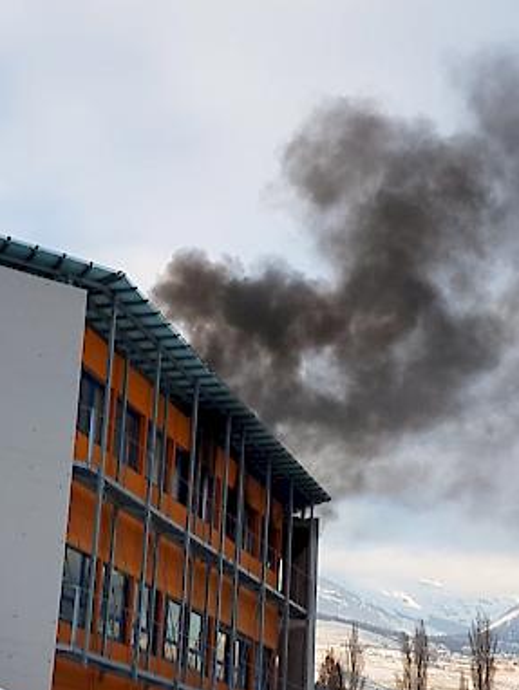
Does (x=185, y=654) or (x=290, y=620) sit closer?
(x=185, y=654)

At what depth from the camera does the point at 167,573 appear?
1386 inches

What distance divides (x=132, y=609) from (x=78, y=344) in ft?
26.6

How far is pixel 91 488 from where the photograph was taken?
30.3 m

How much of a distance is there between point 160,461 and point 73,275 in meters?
7.35

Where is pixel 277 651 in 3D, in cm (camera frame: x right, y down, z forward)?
(68, 1181, 4380)

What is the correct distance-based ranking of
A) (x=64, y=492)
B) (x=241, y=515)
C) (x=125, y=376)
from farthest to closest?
(x=241, y=515)
(x=125, y=376)
(x=64, y=492)

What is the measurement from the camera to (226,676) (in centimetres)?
3814

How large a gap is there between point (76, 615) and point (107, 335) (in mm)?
7853

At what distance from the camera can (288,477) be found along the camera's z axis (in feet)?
147

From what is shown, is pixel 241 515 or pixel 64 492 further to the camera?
pixel 241 515

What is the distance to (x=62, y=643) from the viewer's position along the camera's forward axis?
1087 inches

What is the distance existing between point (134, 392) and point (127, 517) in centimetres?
369

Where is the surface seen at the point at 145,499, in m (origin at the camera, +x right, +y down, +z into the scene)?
(-3.23, 4.38, 32.61)

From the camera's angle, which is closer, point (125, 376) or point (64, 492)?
point (64, 492)

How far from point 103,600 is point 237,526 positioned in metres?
9.37

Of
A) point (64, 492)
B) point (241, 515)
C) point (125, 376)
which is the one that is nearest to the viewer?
point (64, 492)

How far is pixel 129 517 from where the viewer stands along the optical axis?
3280 cm

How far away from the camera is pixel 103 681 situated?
29.9 meters

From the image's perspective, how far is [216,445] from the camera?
39688mm

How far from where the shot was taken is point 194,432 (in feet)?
116

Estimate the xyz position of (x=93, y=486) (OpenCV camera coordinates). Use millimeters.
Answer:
(-4368, 3731, 30239)

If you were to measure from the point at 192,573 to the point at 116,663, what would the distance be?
24.5ft
